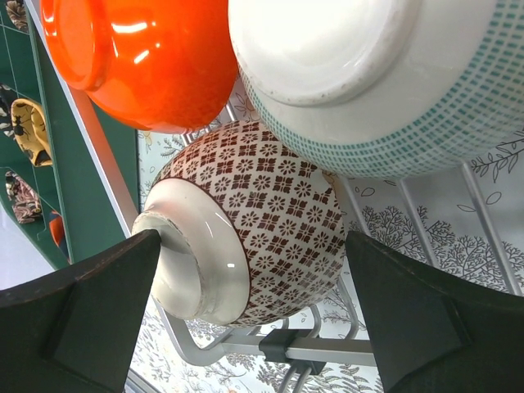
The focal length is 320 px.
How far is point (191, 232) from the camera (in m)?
0.12
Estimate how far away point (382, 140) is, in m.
0.09
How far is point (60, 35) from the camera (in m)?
0.15
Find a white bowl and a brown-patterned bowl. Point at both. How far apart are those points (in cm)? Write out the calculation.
White bowl: at (385, 82), depth ≈ 7.7 cm
Brown-patterned bowl: at (262, 205), depth ≈ 12.6 cm
Offset across the image ≈ 4.2 cm
Depth offset = 12.6 - 7.7 = 4.9 cm
Straight-line distance = sqrt(offset across the image^2 + depth offset^2) = sqrt(4.2^2 + 4.9^2) = 6.5 cm
